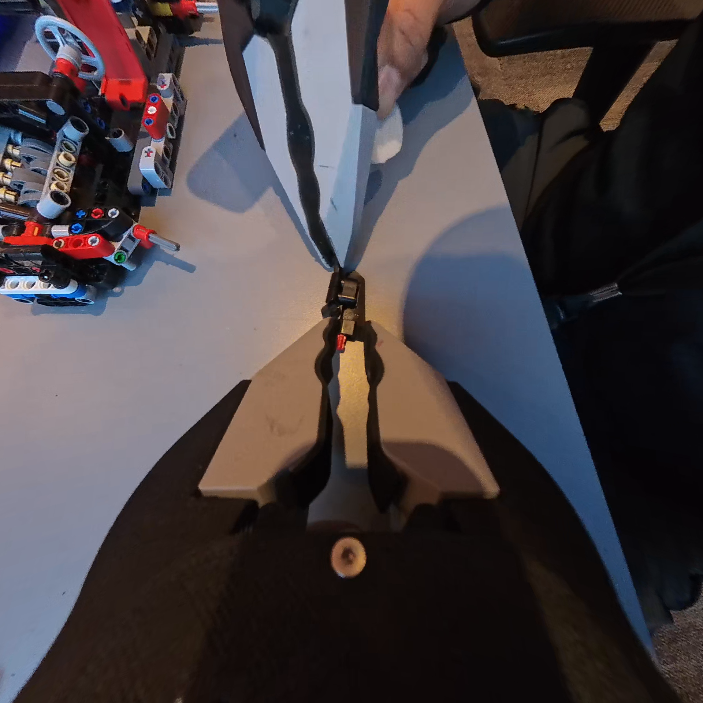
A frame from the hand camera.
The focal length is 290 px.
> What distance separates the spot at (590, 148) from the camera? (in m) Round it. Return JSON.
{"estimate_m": 0.24}
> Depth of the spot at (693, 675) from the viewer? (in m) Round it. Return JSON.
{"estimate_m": 0.67}
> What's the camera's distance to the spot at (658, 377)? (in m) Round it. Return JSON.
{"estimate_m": 0.17}
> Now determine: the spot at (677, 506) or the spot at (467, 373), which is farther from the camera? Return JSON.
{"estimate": "spot at (677, 506)"}
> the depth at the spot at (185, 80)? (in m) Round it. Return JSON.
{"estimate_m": 0.20}
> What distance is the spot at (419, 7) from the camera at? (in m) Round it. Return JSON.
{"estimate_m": 0.12}
